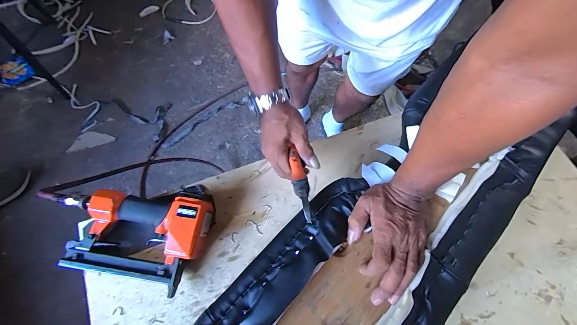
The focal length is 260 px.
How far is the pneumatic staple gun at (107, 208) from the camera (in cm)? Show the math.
Edges: (84, 205), (206, 240)
Real size ≈ 21.6 cm
Size in pixels = √((206 - 84)² + (240 - 205)²) = 127 px
Distance from the camera = focal length · real size / size in pixels = 260 · 21.6 / 127 = 44.2 cm
